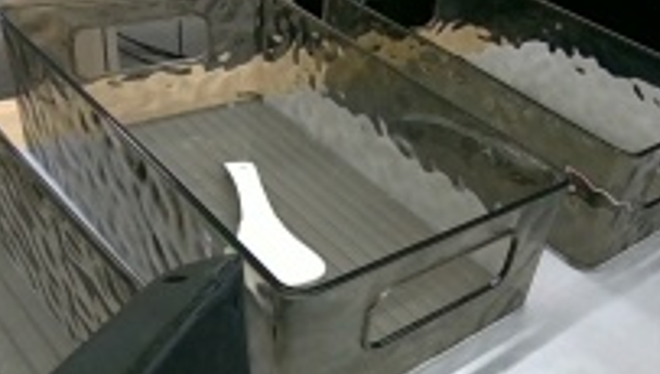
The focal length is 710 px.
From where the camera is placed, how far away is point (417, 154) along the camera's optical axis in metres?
0.387

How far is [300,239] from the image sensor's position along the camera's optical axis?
14.67 inches

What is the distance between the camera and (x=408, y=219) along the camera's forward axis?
1.301 feet

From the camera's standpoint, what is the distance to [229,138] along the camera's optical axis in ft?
1.491

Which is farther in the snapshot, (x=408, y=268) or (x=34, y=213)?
(x=34, y=213)

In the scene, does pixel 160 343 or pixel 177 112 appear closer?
pixel 160 343

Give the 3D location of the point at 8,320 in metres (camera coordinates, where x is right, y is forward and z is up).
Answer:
(-0.129, 0.308, -0.055)

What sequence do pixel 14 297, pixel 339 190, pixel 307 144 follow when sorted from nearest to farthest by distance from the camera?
pixel 14 297 < pixel 339 190 < pixel 307 144

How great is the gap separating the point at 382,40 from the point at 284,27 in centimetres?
6.1

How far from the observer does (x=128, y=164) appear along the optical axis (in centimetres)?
30.5

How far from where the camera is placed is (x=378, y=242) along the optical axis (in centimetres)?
37.7

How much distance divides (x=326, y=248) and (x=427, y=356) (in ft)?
0.292

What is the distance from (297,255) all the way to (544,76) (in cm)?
29.9

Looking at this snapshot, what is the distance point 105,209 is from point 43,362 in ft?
0.264

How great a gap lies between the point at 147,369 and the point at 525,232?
24.8 centimetres

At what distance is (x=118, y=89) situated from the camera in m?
0.447

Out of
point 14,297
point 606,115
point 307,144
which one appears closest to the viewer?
point 14,297

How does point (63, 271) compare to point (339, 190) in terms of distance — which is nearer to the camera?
point (63, 271)

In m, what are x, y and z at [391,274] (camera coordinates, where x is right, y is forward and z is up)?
(0.022, 0.249, -0.031)

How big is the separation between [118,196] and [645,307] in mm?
266

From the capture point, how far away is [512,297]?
1.073ft

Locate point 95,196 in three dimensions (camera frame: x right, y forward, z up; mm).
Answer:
(-107, 352, -6)

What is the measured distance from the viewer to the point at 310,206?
1.307 feet
